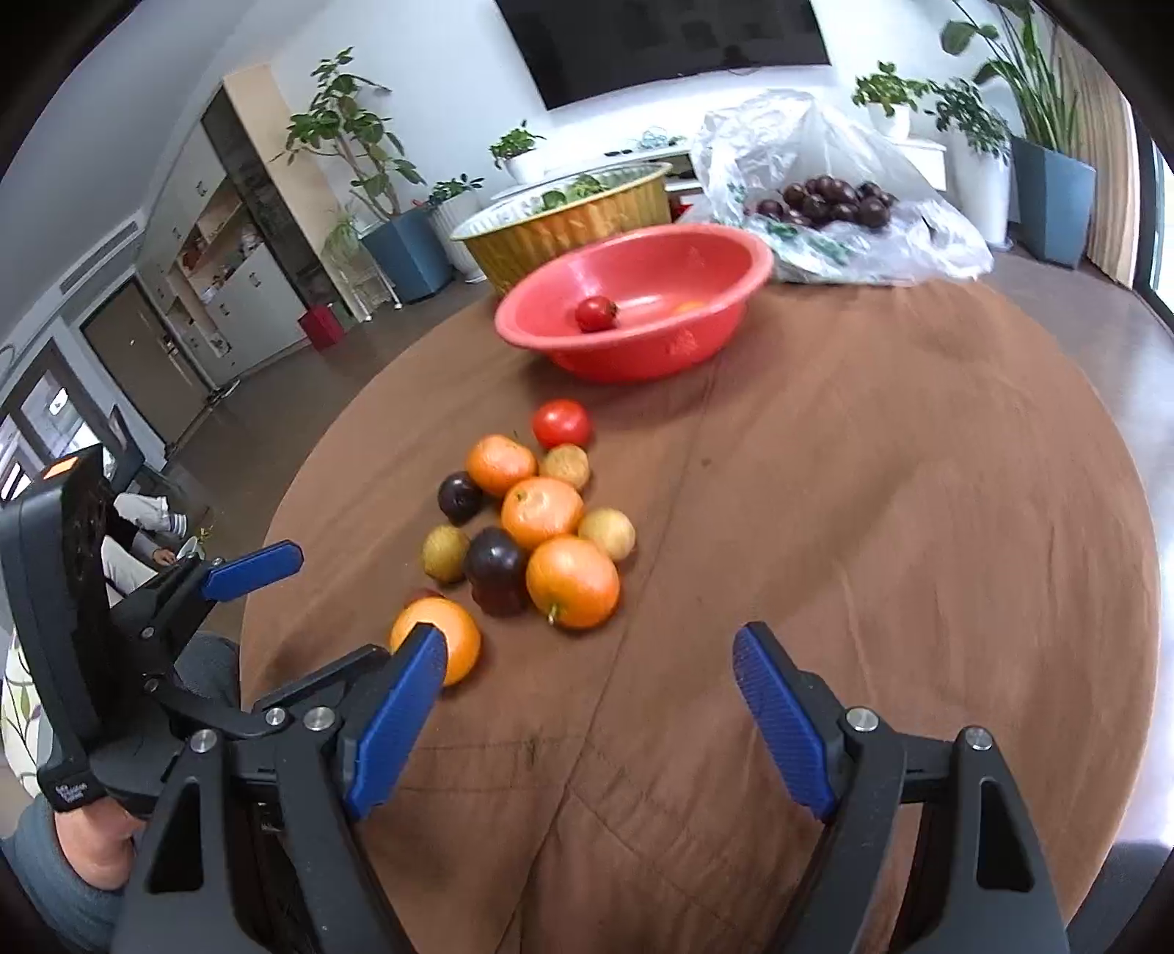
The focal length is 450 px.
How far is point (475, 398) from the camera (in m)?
0.338
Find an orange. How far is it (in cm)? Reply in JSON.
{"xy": [572, 581], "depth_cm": 16.5}
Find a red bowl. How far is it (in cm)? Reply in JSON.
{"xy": [679, 282], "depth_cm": 33.1}
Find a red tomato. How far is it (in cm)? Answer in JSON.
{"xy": [560, 422], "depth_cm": 24.2}
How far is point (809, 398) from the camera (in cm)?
22.5
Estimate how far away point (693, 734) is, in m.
0.141
